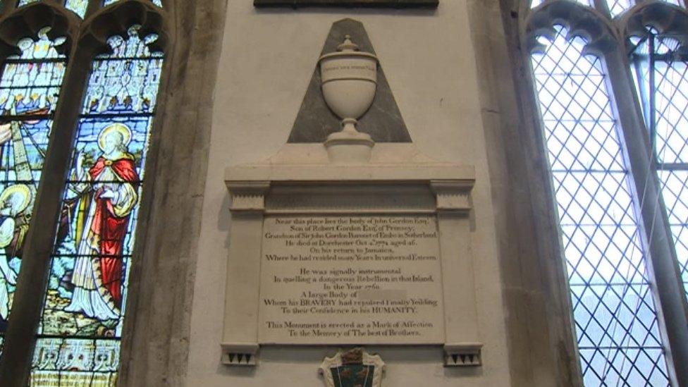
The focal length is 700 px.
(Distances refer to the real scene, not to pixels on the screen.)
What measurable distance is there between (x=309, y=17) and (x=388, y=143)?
127 cm

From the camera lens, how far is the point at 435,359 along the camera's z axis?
410 centimetres

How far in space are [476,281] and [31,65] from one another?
404 centimetres

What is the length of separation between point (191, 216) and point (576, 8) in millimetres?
3610

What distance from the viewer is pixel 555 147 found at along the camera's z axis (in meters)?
5.38

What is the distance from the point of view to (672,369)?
15.2 ft

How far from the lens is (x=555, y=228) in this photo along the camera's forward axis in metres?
4.88

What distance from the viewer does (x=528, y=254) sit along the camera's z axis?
14.6 ft

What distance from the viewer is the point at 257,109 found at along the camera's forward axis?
4.86 m

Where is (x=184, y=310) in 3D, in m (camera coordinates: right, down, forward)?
(-0.98, 0.72, 4.28)

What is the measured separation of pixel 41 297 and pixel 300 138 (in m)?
2.11

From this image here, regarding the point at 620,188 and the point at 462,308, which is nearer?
the point at 462,308

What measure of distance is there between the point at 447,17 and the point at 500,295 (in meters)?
2.19

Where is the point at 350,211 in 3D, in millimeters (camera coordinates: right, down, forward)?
(42, 114, 4352)

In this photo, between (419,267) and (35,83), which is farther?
(35,83)

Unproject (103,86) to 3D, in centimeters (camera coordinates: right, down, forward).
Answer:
(-193, -86, 563)

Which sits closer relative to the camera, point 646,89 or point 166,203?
point 166,203

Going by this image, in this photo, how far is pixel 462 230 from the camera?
4.34 metres

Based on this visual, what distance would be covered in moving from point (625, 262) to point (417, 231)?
169cm

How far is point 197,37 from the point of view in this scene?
523 cm

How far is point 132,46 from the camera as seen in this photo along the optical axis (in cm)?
579
